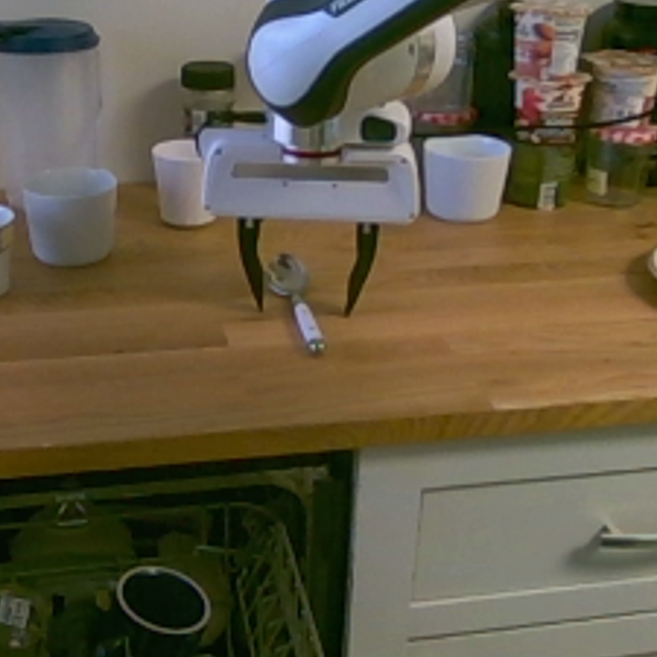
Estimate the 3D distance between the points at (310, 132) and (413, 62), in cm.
13.0
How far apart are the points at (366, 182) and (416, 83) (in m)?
0.14
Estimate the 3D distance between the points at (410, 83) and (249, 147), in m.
0.18
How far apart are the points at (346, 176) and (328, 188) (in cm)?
1.9
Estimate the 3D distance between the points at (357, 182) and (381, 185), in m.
0.02
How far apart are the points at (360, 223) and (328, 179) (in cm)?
5.3
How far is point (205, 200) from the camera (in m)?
1.08
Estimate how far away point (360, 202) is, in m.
1.06
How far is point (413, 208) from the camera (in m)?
1.05
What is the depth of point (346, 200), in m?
1.06
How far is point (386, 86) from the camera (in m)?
0.90
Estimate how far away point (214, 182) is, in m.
1.07
